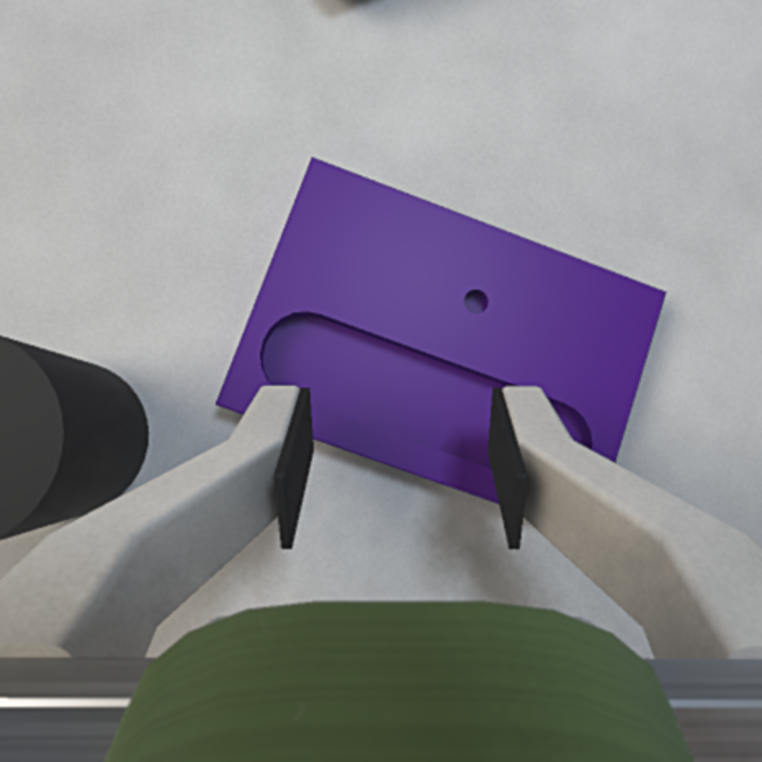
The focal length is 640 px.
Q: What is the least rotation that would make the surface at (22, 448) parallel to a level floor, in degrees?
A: 0
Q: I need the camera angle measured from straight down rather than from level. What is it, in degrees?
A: 6
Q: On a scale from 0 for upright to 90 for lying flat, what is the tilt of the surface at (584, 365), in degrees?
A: 90
